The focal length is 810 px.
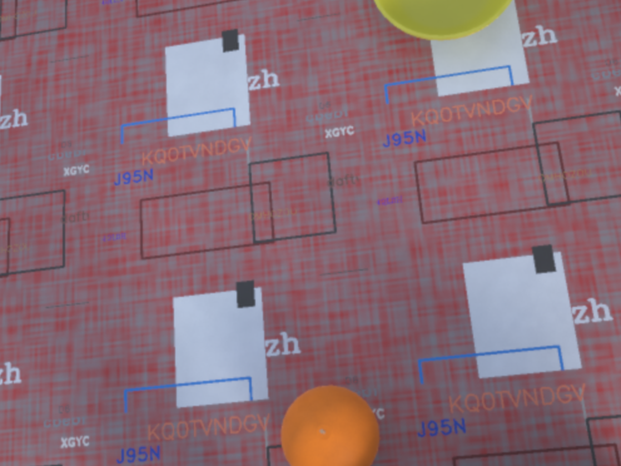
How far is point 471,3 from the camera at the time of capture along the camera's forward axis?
0.672 m

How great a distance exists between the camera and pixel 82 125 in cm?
69.9

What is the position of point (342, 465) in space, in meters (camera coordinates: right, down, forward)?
(0.021, 0.152, 0.527)

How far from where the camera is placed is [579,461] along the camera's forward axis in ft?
1.828

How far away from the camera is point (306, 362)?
1.990ft

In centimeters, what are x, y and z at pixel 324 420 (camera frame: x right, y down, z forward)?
(0.9, 12.3, 53.0)

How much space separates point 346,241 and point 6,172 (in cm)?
30.5

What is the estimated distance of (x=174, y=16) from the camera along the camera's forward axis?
71.8 cm

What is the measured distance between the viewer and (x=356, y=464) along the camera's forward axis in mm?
530

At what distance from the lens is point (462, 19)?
2.194 ft

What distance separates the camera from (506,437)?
22.40 inches

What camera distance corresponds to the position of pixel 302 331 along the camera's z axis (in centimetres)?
61.4

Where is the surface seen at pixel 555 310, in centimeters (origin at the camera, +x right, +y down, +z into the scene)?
(17.7, 5.6, 59.1)
